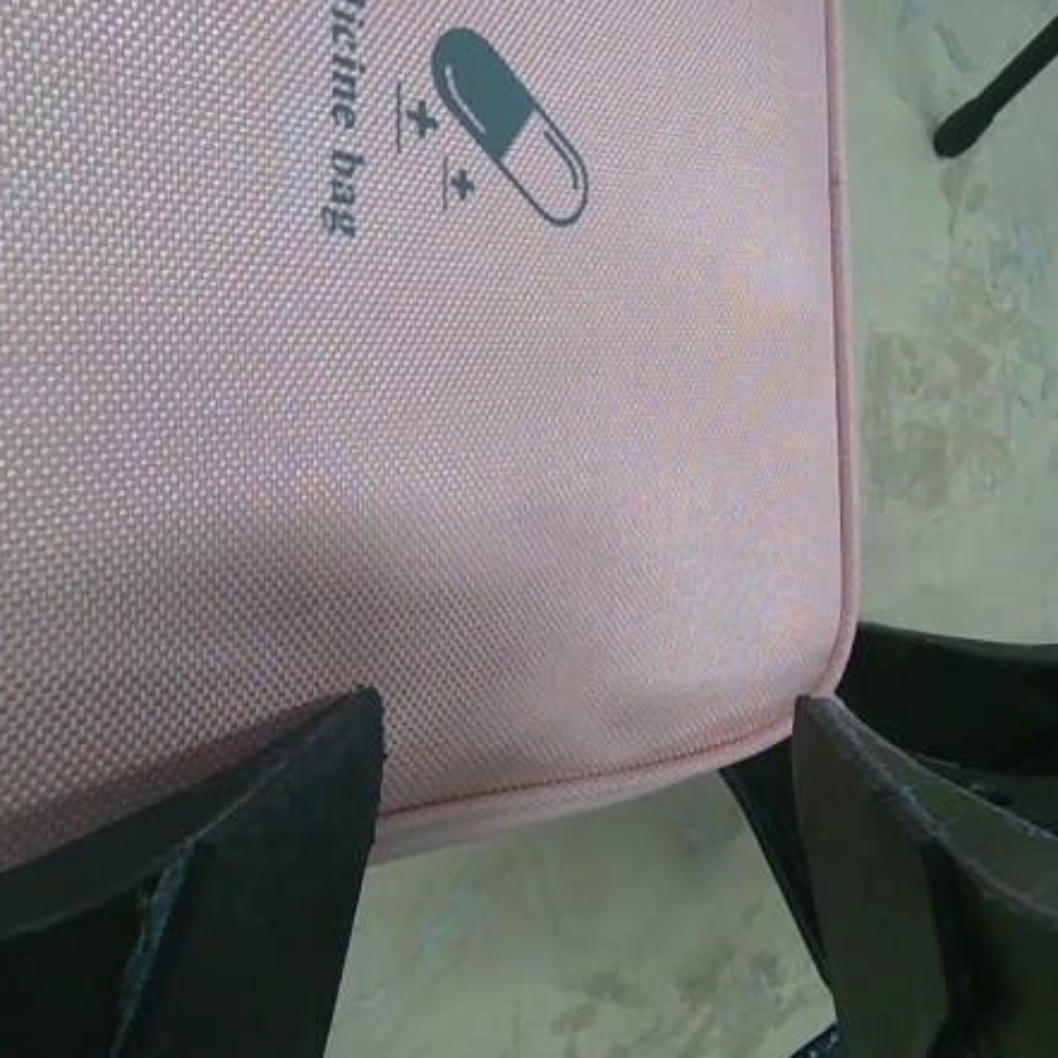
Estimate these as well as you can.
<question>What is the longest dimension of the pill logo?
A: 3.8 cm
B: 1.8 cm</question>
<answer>A: 3.8 cm</answer>
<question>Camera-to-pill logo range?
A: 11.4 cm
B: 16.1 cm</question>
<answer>B: 16.1 cm</answer>
